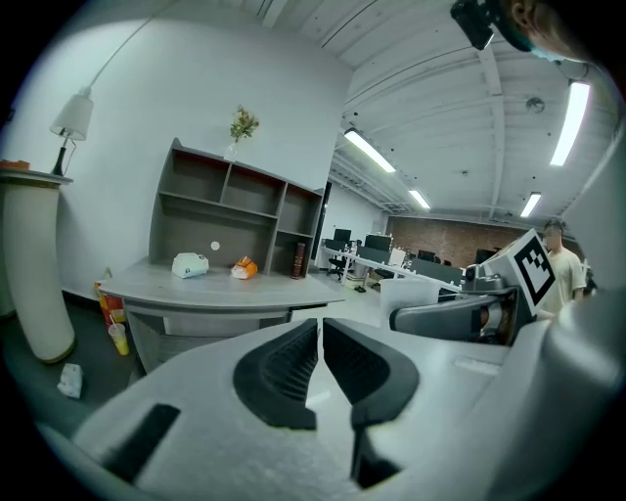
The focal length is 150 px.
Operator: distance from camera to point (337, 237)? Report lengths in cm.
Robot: Roughly 370.6 cm
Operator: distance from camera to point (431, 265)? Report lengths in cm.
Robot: Roughly 197.2 cm
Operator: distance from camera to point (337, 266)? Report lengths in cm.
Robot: Roughly 369.3 cm
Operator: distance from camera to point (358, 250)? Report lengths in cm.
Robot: Roughly 311.5 cm
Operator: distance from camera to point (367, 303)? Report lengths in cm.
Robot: Roughly 262.4 cm
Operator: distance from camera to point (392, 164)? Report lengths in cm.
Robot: Roughly 213.0 cm
